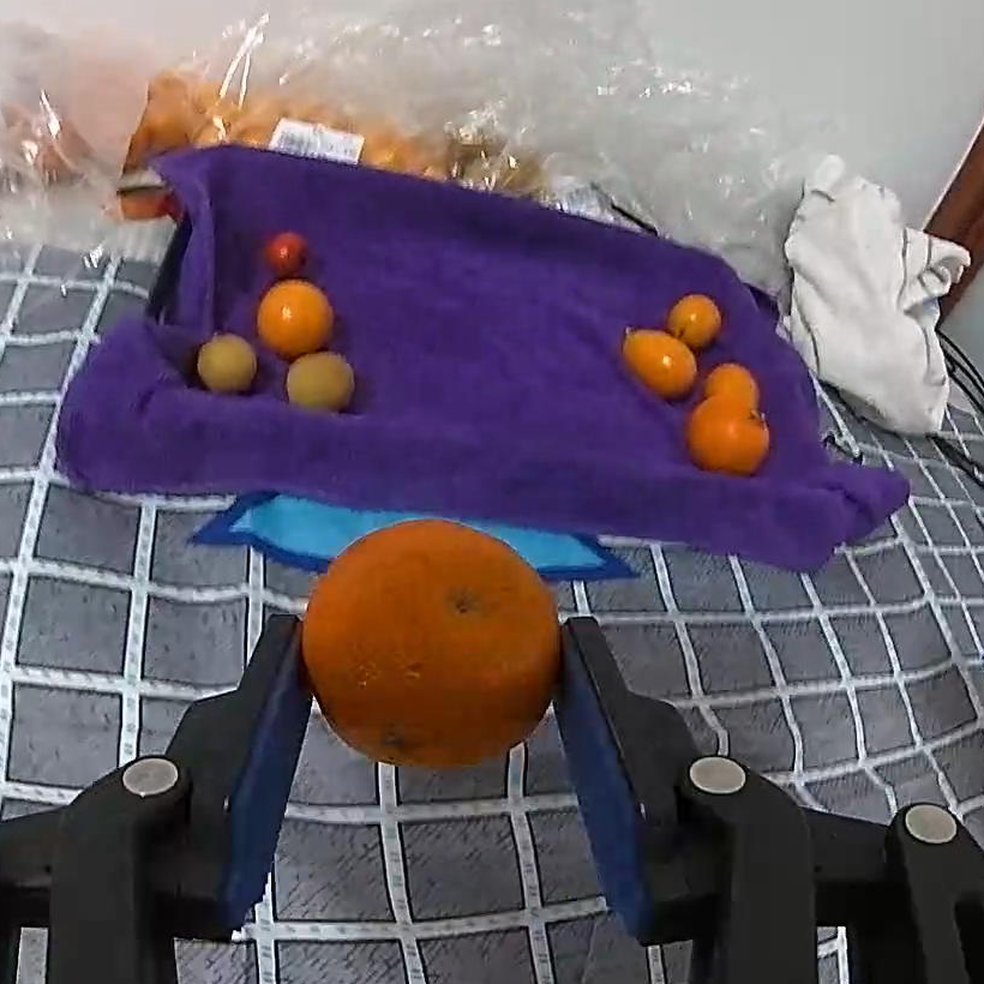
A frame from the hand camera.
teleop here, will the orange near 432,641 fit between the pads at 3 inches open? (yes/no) yes
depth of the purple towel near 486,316 approximately 38.6 centimeters
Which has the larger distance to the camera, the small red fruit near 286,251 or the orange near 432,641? the small red fruit
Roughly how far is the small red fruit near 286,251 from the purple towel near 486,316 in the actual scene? approximately 11.0 centimeters
